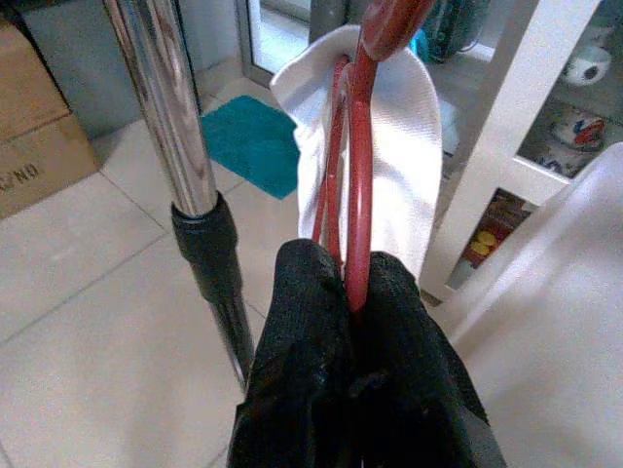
- Which is at less depth: point (x=527, y=58) or point (x=433, y=195)? Answer in a sentence.
- Point (x=433, y=195) sits closer.
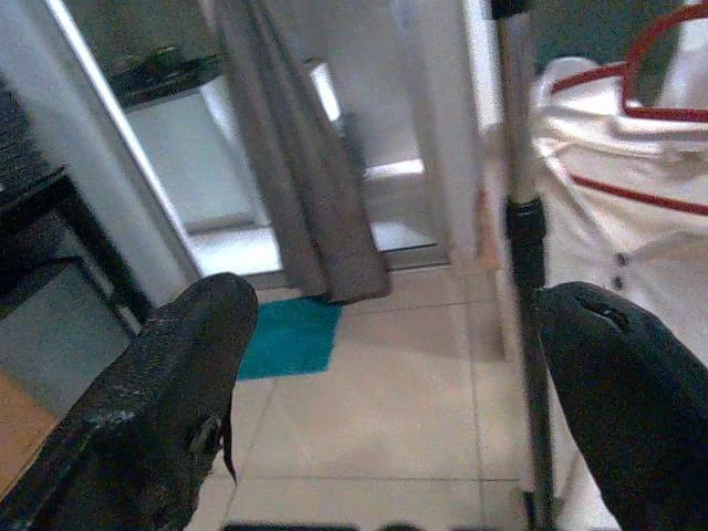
- Which is at less depth: point (x=267, y=100) or point (x=615, y=433)? Answer in a sentence.
- Point (x=615, y=433) sits closer.
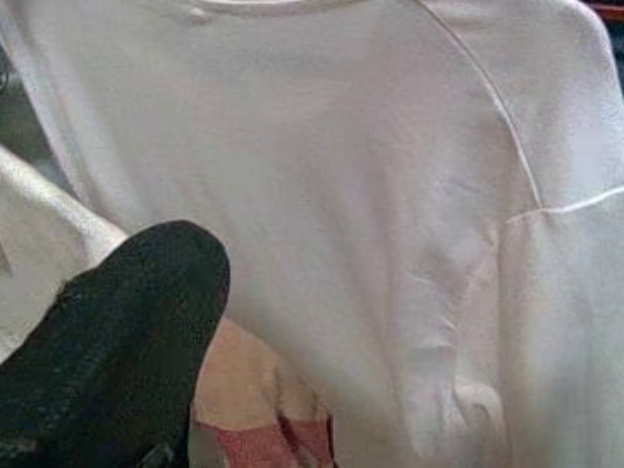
- Which is at less depth: point (x=176, y=322) or point (x=64, y=55)? Answer in a sentence.
- Point (x=176, y=322) sits closer.
